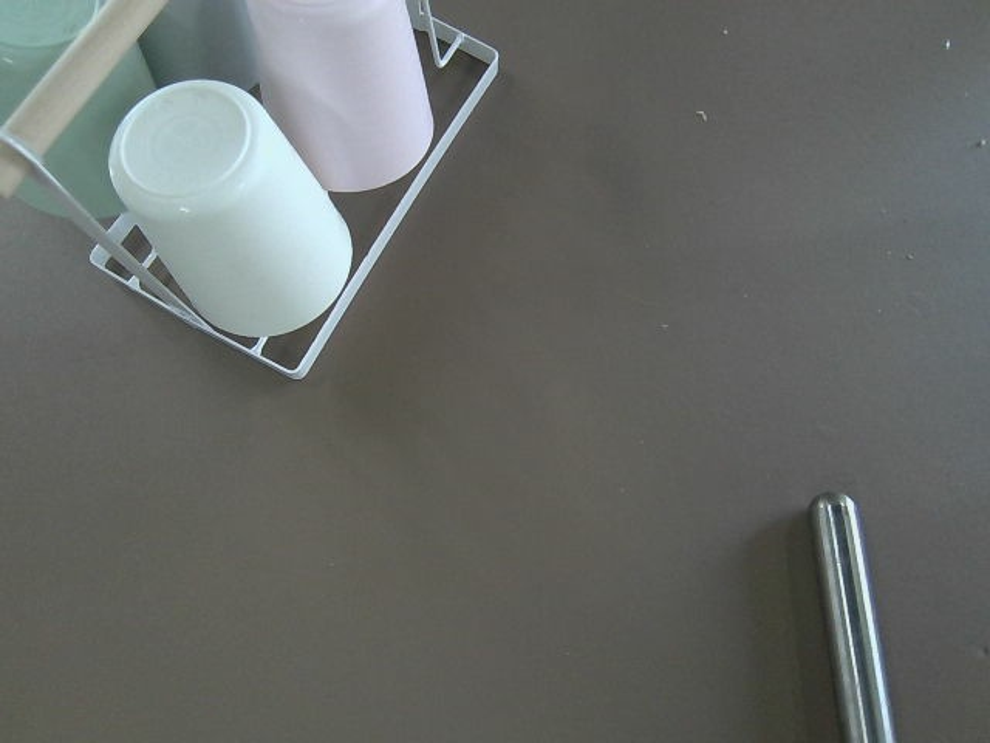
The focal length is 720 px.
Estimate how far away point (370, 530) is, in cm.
37.7
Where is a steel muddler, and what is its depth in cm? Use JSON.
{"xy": [851, 621], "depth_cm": 35.7}
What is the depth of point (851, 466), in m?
0.395
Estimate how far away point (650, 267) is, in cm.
41.9
